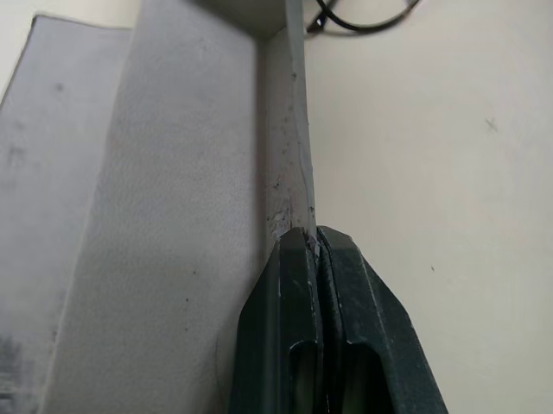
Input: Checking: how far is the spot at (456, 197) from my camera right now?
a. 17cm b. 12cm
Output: b. 12cm
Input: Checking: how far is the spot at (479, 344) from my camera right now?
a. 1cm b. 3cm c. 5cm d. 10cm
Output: d. 10cm
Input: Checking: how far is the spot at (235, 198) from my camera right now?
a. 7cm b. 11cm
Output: b. 11cm
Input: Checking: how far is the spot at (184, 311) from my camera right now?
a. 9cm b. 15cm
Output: a. 9cm
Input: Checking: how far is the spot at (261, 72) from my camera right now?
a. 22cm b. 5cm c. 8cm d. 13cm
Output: d. 13cm
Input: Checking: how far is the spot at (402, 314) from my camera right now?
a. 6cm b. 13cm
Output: a. 6cm
